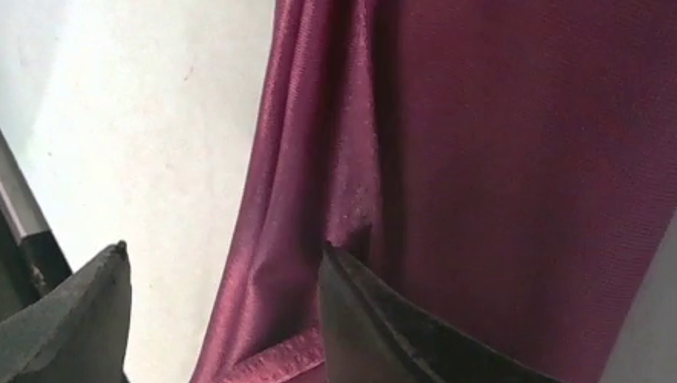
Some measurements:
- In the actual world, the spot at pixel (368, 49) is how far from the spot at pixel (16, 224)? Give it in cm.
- That's roughly 21.6 centimeters.
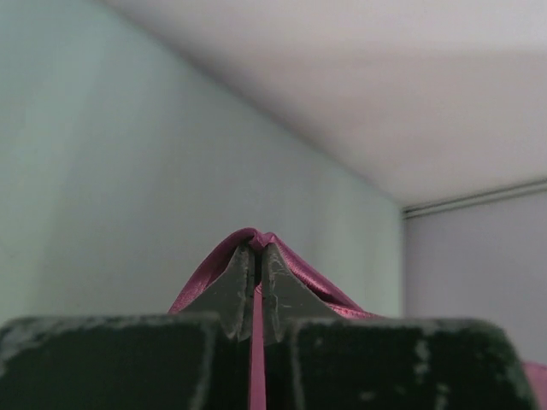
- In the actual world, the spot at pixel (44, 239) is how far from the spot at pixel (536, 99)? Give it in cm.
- That's roughly 76.9 centimeters.
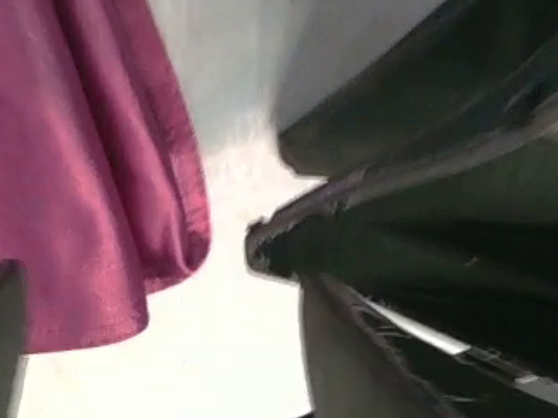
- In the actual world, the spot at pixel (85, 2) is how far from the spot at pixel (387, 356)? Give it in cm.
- That's roughly 11.0 centimeters.
